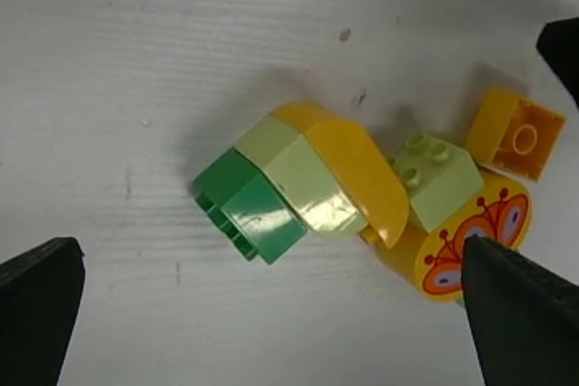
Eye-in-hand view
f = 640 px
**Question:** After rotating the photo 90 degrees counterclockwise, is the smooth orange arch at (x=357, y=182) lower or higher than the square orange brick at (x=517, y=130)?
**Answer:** Lower

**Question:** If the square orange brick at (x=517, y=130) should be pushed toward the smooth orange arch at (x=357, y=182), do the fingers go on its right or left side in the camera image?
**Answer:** Right

